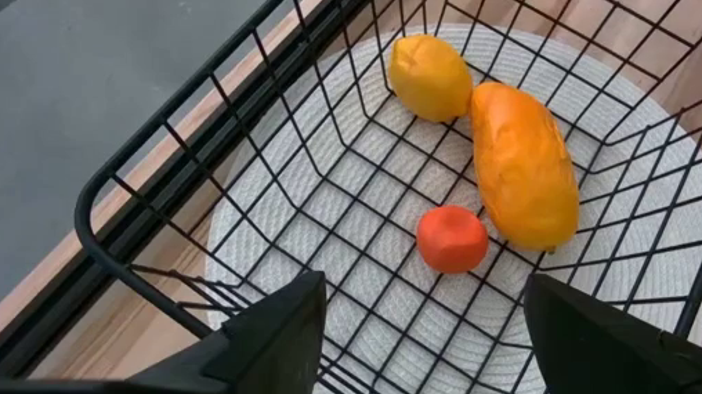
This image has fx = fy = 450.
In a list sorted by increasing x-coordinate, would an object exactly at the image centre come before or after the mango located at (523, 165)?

Before

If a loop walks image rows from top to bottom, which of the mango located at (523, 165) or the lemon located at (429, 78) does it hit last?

The mango

